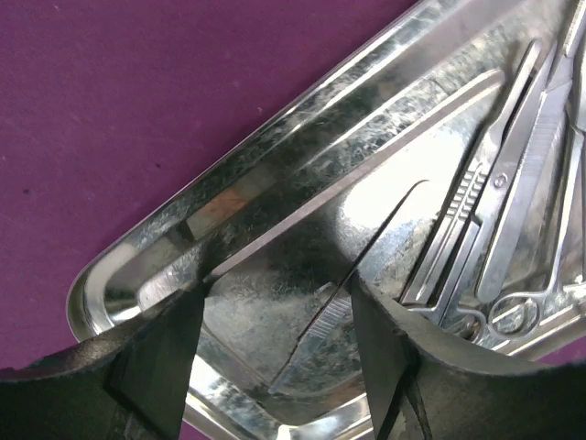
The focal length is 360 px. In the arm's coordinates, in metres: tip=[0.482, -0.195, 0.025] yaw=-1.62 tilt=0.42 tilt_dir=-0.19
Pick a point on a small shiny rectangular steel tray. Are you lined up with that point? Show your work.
Small shiny rectangular steel tray: at (276, 222)
Spot straight below the gripper: (279, 281)
Offset right in the picture ≈ 0.000 m
Offset up in the picture ≈ 0.029 m
Picture right, in the arm's axes = (cos(yaw), sin(yaw)) = (cos(-1.62), sin(-1.62)) = (-0.049, -0.999)
Picture up, in the arm's axes = (-sin(yaw), cos(yaw)) = (0.999, -0.049)
Move = offset right * picture right + offset up * picture up = 0.000 * (-0.049, -0.999) + 0.029 * (0.999, -0.049) = (0.029, -0.001) m
Goal = tip + move = (0.482, -0.195) + (0.029, -0.001) = (0.511, -0.196) m
Distance to move = sqrt(0.029^2 + (-0.001)^2) = 0.029 m
Lined up (within 0.02 m)? 0.029 >= 0.02, so no
